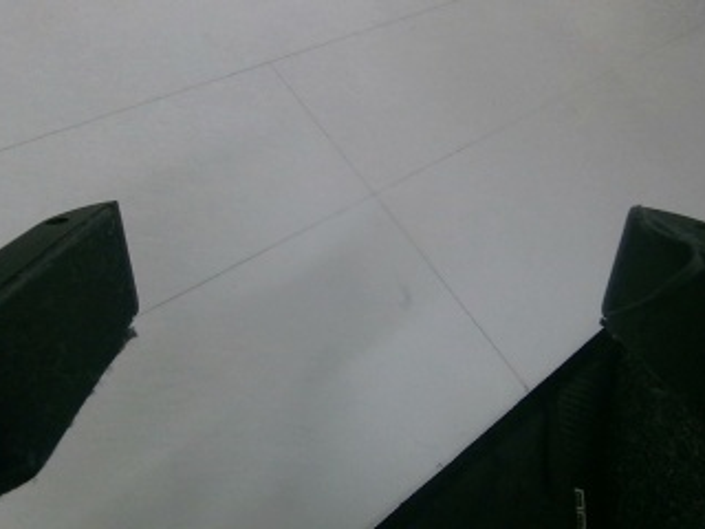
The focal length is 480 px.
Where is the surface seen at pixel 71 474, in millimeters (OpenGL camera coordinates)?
(-88, -66, -146)

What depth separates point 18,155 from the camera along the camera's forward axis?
0.191 m

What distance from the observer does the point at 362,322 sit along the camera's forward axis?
19.2cm

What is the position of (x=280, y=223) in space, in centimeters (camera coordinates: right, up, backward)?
(-3.1, 1.7, -20.4)

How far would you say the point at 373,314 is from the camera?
7.67 inches

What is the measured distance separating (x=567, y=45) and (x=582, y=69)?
0.070ft

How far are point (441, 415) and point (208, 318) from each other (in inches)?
3.77

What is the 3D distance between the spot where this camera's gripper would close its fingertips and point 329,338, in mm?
86

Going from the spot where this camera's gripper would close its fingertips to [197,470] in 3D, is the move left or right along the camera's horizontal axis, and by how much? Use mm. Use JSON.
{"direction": "left", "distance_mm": 52}

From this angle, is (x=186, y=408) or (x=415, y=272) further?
(x=415, y=272)

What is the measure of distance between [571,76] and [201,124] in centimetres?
22.2

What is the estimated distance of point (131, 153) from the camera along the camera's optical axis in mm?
203

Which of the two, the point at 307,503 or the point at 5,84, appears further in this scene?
the point at 5,84

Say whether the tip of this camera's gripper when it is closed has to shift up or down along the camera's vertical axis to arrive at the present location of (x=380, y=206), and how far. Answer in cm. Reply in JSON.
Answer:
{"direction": "up", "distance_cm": 2.2}

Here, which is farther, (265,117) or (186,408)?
(265,117)

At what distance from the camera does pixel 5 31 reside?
21.6cm

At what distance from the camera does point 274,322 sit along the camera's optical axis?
18.4cm

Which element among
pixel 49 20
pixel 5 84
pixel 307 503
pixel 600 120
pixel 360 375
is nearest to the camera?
pixel 307 503

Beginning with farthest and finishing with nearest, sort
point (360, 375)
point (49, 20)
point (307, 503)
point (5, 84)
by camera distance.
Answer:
point (49, 20) → point (5, 84) → point (360, 375) → point (307, 503)

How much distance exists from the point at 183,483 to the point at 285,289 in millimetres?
77

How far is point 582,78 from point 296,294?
0.230 m

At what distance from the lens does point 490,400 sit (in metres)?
0.190

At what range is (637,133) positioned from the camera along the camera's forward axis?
0.930 feet

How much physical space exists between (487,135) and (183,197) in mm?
159

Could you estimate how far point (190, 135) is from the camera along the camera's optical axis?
0.214 metres

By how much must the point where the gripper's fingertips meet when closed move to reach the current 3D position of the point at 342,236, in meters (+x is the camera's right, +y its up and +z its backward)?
(-0.006, 0.007, -0.100)

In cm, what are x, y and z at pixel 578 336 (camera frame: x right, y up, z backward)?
(9.9, -3.1, -21.3)
